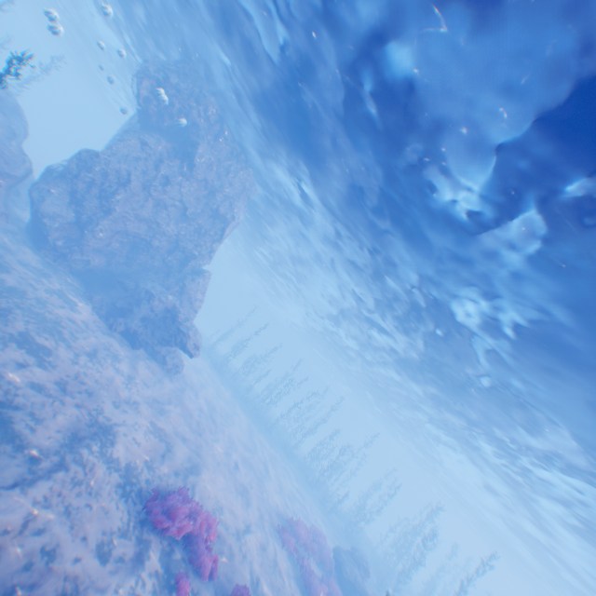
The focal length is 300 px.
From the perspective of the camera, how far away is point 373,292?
751 inches

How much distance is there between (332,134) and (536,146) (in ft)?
23.8

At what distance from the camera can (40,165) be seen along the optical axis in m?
33.8

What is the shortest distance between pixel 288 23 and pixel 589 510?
2737 cm

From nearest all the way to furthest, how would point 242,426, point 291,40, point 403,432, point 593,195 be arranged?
point 593,195, point 291,40, point 242,426, point 403,432

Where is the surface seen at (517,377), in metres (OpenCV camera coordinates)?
(9.84, 3.57, 13.37)

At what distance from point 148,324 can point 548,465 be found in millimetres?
23450

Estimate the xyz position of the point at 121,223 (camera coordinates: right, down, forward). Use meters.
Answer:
(-9.71, -4.07, 16.39)

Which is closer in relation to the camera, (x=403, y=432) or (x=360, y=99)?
(x=360, y=99)

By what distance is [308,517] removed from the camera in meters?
20.8

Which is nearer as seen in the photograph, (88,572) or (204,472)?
(88,572)

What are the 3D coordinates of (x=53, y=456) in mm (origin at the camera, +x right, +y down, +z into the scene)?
(-5544, 3601, 6758)

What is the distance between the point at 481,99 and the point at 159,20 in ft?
62.3

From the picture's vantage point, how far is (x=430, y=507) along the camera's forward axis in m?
28.2

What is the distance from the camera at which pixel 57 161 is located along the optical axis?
2013 inches

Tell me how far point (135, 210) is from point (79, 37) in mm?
34764

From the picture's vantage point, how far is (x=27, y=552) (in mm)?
4969

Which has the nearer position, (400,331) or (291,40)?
(291,40)

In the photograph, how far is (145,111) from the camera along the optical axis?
55.9ft

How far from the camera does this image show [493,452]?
2156cm

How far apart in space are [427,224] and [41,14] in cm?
6501

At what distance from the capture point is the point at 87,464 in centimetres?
740

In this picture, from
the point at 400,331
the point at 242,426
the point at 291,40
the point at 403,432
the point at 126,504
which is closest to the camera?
the point at 126,504
